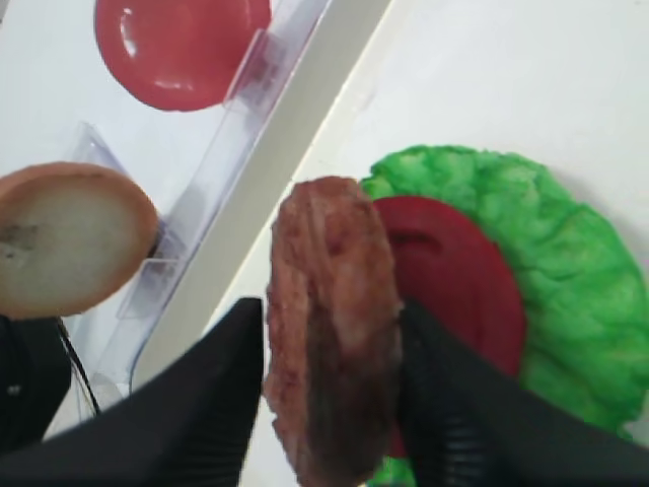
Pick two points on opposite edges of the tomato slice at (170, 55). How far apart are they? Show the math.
Real span ≈ 6.1 cm
Edge pixels: (101, 55), (243, 55)
Span in pixels = 243 − 101 = 142 px
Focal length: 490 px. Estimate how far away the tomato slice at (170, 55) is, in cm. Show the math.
Depth = focal length × real span / span in pixels = 490 × 6.1 / 142 = 21.0 cm
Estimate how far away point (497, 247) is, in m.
0.150
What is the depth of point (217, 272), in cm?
25.3
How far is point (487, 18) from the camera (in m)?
0.181
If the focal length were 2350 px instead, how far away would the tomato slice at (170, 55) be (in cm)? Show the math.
Depth = focal length × real span / span in pixels = 2350 × 6.1 / 142 = 101.0 cm
